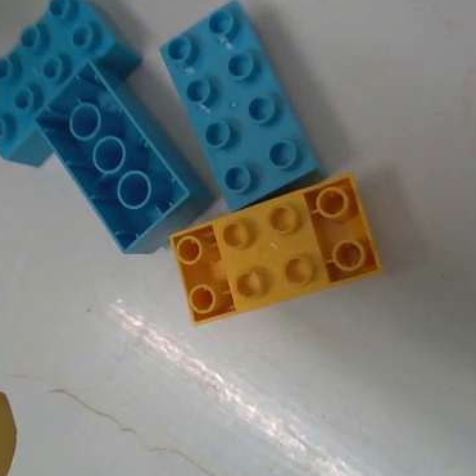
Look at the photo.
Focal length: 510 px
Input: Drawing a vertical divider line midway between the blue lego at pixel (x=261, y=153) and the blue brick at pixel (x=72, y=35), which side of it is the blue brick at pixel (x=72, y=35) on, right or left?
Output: left
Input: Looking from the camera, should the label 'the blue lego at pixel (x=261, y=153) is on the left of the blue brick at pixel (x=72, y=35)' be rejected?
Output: yes
